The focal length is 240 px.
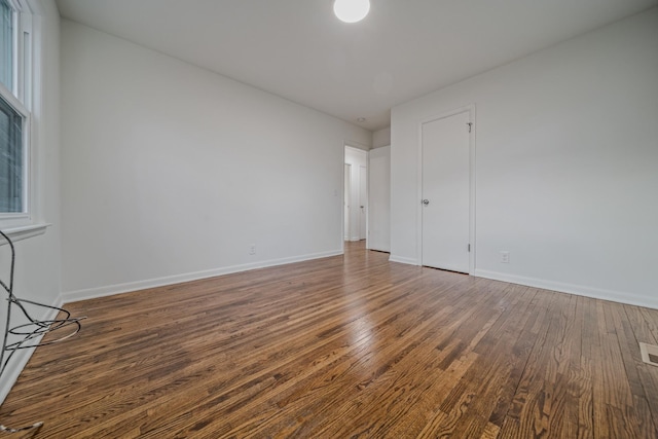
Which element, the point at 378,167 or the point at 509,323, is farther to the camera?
the point at 378,167

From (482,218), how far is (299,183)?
8.91 ft

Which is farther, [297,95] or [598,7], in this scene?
[297,95]

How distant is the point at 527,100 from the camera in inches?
106

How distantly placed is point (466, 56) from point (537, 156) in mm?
1383

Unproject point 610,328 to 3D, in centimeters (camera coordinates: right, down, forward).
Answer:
(204, 79, 172)

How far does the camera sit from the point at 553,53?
2.52 m

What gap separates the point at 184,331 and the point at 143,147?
2038 millimetres

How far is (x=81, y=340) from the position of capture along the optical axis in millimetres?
1535

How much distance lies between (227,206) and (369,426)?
9.44ft

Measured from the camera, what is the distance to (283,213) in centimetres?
378

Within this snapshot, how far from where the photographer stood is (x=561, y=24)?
7.29ft

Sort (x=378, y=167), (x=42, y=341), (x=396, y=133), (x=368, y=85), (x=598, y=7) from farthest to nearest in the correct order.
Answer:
(x=378, y=167) > (x=396, y=133) > (x=368, y=85) > (x=598, y=7) > (x=42, y=341)

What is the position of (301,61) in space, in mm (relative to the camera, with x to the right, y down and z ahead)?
(-322, -1869, 2789)

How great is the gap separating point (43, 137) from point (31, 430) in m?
1.96

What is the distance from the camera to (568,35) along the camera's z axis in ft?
7.79

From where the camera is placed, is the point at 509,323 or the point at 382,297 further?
the point at 382,297

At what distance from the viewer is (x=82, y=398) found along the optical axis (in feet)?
3.49

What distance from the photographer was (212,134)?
300 cm

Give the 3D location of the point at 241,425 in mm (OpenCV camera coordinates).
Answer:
(-343, 802, 921)

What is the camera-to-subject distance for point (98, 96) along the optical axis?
2305 mm

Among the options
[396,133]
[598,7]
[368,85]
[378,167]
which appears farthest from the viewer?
[378,167]

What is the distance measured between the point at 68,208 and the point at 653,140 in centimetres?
528
